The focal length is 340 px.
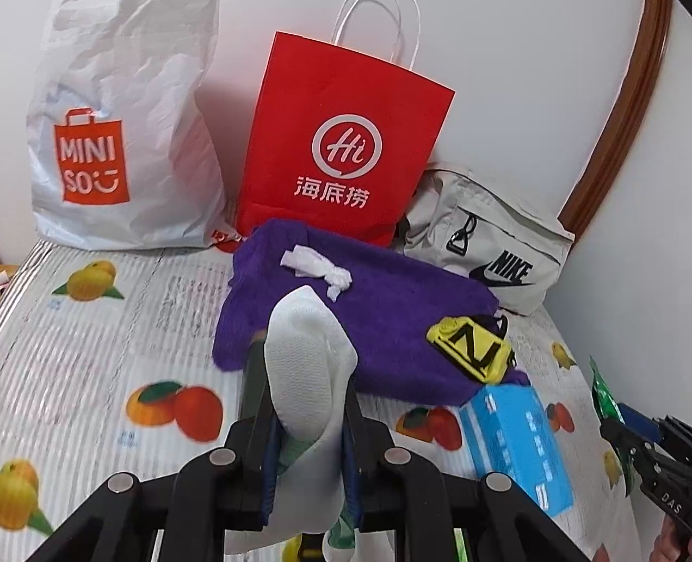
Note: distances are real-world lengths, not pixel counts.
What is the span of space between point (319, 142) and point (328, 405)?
342mm

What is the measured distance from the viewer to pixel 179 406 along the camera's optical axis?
23.6 centimetres

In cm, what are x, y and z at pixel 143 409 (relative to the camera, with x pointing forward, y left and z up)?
(22.1, 16.3, -10.3)

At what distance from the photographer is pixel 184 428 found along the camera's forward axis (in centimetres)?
22.4

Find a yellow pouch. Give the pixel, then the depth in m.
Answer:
(470,349), 0.384 m

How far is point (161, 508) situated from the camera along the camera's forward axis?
0.178 feet

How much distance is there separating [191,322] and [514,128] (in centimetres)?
62.4

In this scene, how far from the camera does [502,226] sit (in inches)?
18.73

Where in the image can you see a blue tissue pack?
(519, 447)

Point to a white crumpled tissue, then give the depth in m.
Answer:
(318,267), 0.407 m

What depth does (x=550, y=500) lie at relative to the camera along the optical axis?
0.719ft

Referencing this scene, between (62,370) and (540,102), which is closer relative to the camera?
(62,370)

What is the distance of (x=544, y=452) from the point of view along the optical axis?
25.9 centimetres

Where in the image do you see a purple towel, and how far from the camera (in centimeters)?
(356, 311), 39.8 centimeters

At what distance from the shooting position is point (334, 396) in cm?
10.0

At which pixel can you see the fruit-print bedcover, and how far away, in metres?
(67, 365), 0.212 metres

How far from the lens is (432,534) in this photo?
1.91 inches

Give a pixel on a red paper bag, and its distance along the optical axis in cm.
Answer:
(346, 147), 38.1 cm

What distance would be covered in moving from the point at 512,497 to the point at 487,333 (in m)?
0.38

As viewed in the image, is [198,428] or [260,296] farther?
[260,296]

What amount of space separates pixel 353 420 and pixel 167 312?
0.28m

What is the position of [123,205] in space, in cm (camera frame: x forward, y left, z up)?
(27.4, 21.8, 8.0)

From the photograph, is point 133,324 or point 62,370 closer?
point 62,370
